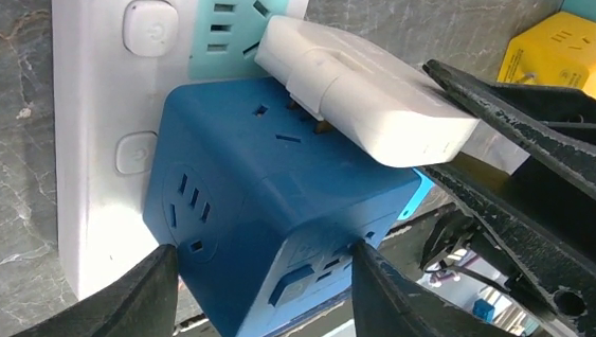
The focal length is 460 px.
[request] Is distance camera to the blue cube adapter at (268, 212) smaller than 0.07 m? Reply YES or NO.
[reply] NO
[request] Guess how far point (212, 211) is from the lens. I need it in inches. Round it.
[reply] 5 in
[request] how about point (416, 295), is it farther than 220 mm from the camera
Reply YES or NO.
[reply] NO
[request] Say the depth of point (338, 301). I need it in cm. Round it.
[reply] 42 cm
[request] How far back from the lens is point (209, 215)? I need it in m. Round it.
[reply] 0.13 m
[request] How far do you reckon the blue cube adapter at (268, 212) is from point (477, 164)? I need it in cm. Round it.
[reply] 9 cm
